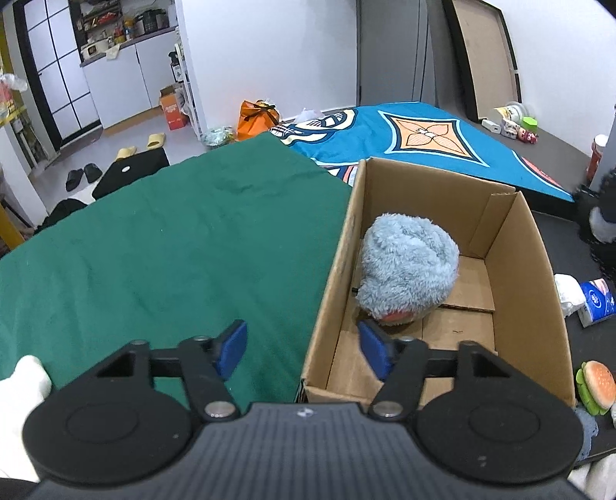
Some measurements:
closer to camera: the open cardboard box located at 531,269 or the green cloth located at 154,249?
the open cardboard box

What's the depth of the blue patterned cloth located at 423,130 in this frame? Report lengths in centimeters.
48.0 cm

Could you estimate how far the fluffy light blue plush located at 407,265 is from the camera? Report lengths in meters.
0.183 m

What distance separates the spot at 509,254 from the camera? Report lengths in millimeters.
202 mm

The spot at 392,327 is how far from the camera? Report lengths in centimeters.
22.3 cm

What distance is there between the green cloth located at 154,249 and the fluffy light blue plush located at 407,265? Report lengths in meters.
0.296 m

